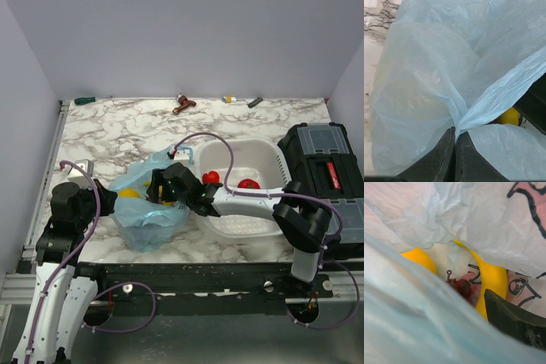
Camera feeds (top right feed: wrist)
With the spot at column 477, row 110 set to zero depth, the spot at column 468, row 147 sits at -34 millimetres.
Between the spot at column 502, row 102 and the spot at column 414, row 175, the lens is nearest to the spot at column 414, row 175.
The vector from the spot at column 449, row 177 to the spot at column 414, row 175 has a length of 13 millimetres.
